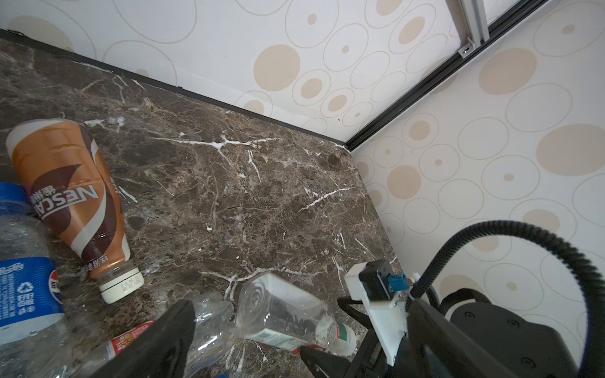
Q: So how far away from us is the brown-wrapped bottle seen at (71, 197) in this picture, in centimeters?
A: 18.4
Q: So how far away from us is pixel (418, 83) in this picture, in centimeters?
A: 66.0
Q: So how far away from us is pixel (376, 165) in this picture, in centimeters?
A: 77.2
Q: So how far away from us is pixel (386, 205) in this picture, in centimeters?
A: 74.5
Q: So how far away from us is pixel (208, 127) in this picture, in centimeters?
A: 39.2
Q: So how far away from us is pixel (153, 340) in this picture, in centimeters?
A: 7.0
